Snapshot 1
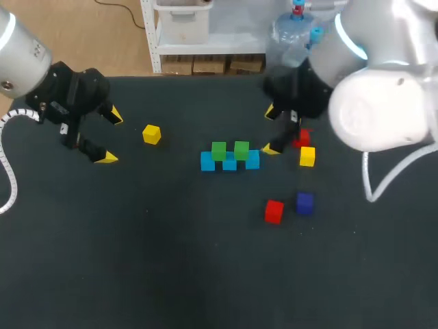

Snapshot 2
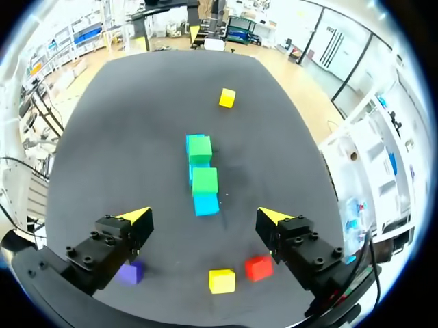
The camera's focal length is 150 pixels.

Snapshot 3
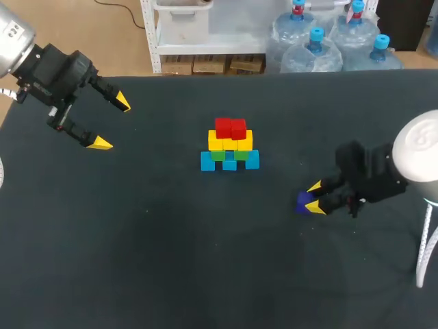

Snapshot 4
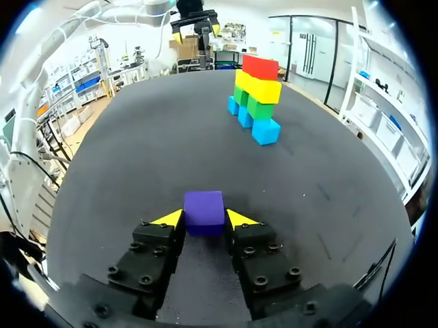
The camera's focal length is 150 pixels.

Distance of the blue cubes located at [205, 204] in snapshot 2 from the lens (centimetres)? The distance between the lens and the blue cubes located at [205, 204] in snapshot 2 is 18.6 cm.
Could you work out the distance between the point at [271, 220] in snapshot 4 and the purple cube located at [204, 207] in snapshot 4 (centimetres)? The estimated distance from the purple cube located at [204, 207] in snapshot 4 to the point at [271, 220] in snapshot 4 is 7.3 cm.
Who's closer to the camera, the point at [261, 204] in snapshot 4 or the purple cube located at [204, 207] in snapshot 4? Between the point at [261, 204] in snapshot 4 and the purple cube located at [204, 207] in snapshot 4, the lens is nearest to the purple cube located at [204, 207] in snapshot 4.
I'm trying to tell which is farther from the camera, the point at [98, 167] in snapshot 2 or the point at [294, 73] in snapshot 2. Of the point at [98, 167] in snapshot 2 and the point at [294, 73] in snapshot 2, the one sitting further away is the point at [294, 73] in snapshot 2.
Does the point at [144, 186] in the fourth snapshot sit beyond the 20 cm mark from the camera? No
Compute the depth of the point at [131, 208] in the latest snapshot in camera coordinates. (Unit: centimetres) The distance from the camera to the point at [131, 208] in the latest snapshot is 13.2 cm.
